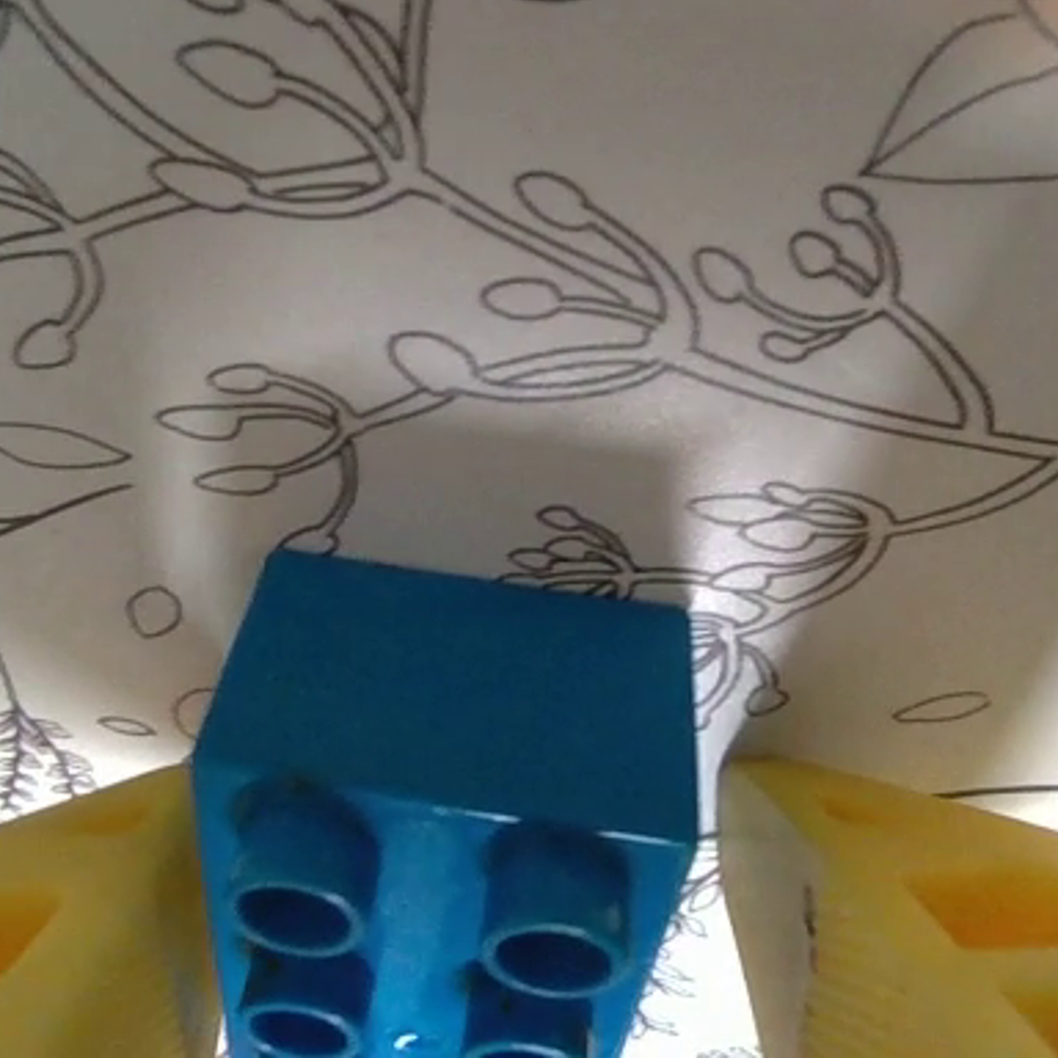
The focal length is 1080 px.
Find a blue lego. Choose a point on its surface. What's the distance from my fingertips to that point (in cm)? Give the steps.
Where the fingertips would meet: pixel (487, 805), depth ≈ 9.3 cm
Blue lego: pixel (444, 770), depth ≈ 6.7 cm
Ahead = object depth − fingertip depth = 6.7 − 9.3 = -2.6 cm
Right of the fingertips ≈ -0.3 cm
Down from the fingertips ≈ -1.2 cm
Total distance = √(ahead² + right² + down²) = √((-2.6)² + (-0.3)² + (-1.2)²) = 2.9 cm
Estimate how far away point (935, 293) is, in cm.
6.1
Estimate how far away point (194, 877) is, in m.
0.079
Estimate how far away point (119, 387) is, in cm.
7.3
